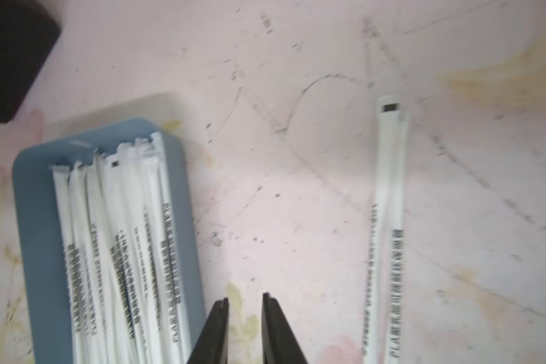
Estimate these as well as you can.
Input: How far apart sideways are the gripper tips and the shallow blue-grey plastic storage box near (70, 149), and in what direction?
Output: 19 cm to the left
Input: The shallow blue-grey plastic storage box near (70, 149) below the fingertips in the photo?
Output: no
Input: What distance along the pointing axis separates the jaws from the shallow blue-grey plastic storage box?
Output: approx. 18 cm
